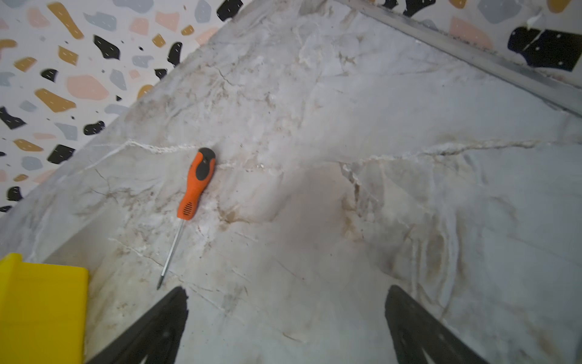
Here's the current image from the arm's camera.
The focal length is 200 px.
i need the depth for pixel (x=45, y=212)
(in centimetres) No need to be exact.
40
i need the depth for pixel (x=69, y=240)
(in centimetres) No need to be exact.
33
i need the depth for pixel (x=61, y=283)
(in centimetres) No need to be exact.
24
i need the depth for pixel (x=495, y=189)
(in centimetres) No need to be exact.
15
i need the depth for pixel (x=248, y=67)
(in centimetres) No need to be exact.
33
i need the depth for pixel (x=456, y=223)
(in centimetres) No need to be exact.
15
